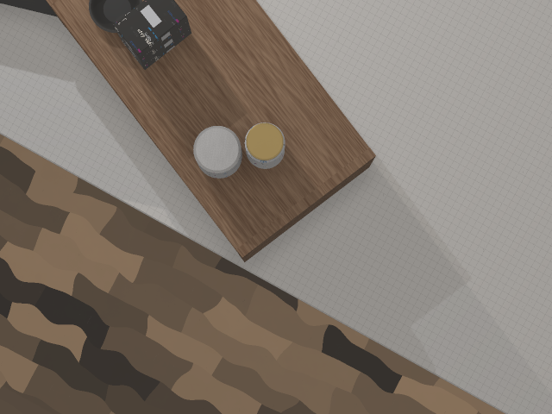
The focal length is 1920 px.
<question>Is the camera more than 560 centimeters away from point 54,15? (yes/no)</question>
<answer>no</answer>
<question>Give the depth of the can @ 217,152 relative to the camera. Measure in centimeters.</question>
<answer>The distance from the camera to the can @ 217,152 comes out to 297 centimeters.</answer>
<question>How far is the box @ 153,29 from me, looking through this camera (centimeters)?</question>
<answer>Along the camera's viewing axis, the box @ 153,29 is 292 centimeters out.</answer>
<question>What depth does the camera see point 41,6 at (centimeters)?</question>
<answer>The distance between the lens and point 41,6 is 324 centimeters.</answer>
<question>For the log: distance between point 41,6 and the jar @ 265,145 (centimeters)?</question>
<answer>The actual distance between point 41,6 and the jar @ 265,145 is close to 54 centimeters.</answer>
